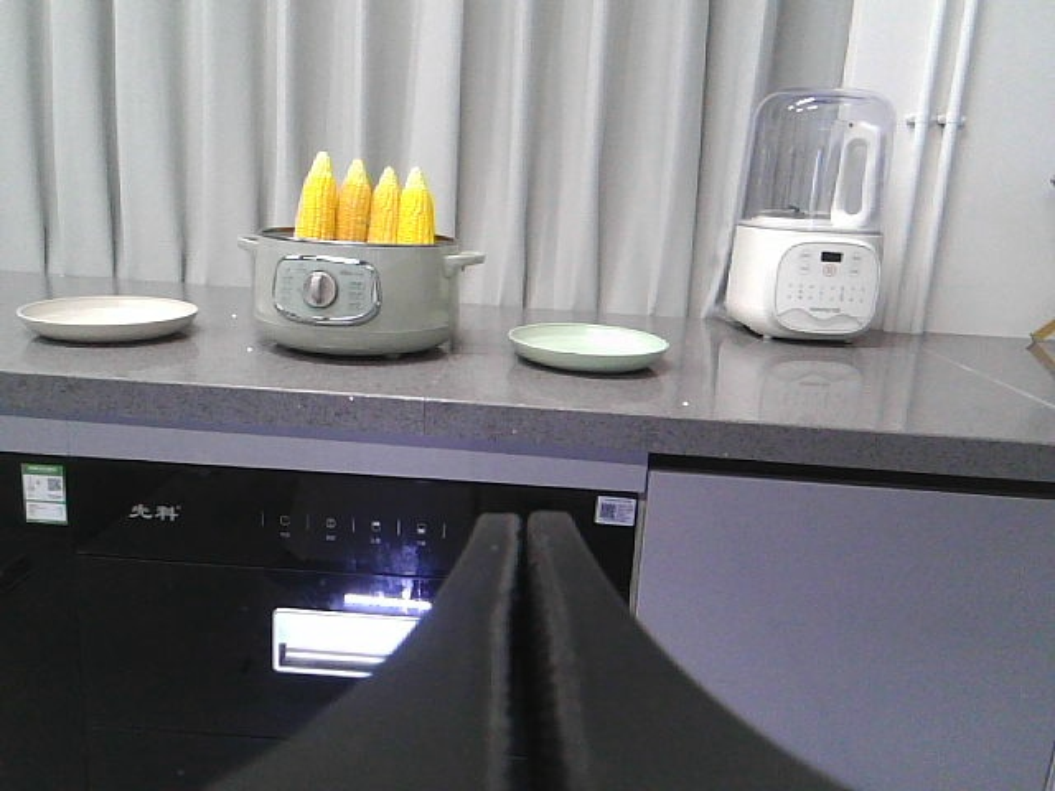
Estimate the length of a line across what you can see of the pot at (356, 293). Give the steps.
Real span ≈ 23.3 cm
Edges: (253, 287), (457, 300)
Span in pixels = sqrt((457 - 253)^2 + (300 - 287)^2) = 204 px
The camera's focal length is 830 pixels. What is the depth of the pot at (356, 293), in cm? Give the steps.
Depth = focal length * real span / span in pixels = 830 * 23.3 / 204 = 94.8 cm
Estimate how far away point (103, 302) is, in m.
1.076
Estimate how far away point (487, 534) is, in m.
0.111
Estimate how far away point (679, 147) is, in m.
1.348
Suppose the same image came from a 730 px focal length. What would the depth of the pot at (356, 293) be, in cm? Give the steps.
Depth = focal length * real span / span in pixels = 730 * 23.3 / 204 = 83.4 cm
